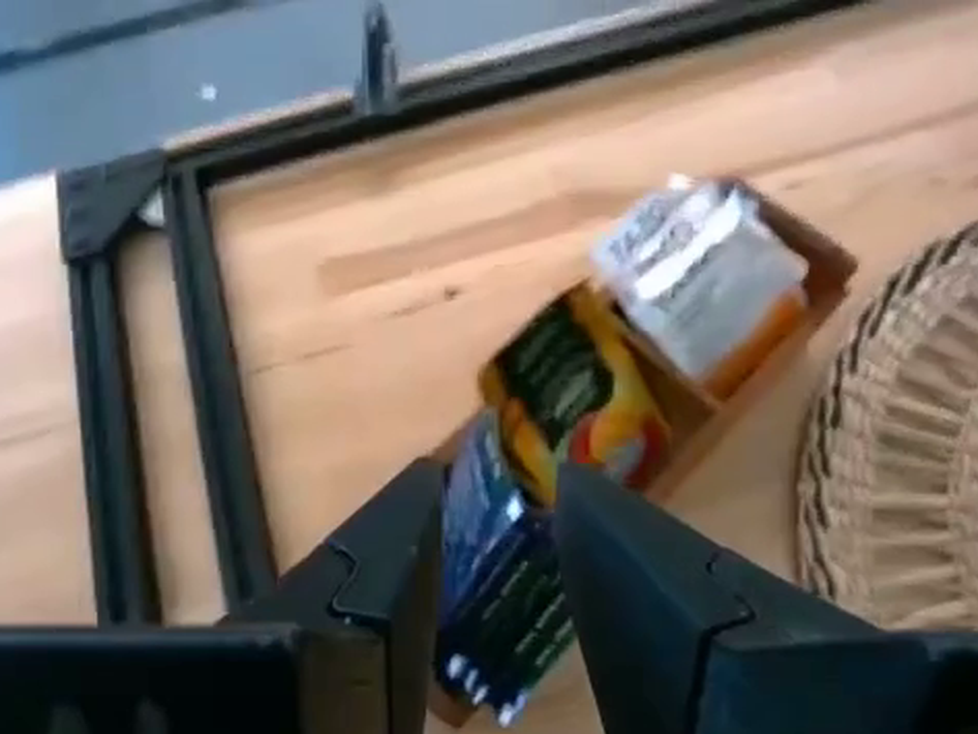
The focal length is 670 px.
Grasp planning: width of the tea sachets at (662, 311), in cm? Something like 8.3 centimeters.
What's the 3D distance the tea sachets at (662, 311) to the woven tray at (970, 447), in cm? Around 16.7 centimeters.
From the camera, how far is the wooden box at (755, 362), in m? I'd say 0.285 meters.
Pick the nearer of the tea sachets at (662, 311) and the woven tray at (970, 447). That's the tea sachets.
